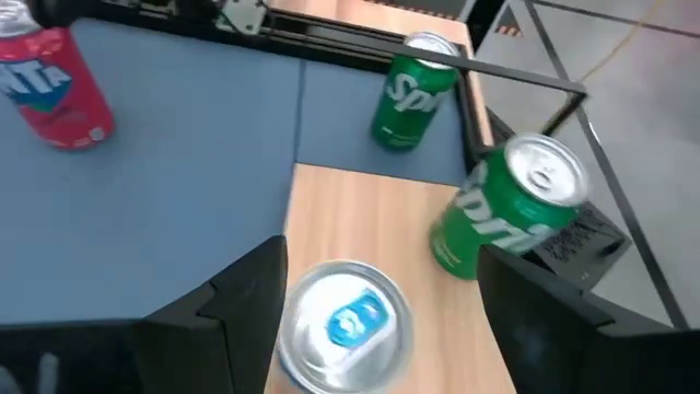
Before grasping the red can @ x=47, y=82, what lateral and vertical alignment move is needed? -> Left 253 millimeters / up 44 millimeters
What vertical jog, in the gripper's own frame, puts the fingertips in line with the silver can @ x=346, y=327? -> Down 36 millimeters
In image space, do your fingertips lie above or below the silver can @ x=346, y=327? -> Above
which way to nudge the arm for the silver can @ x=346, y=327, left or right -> Left
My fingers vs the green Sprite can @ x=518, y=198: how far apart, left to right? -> Right 86 millimeters
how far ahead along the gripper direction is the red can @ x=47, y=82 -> 195 millimeters
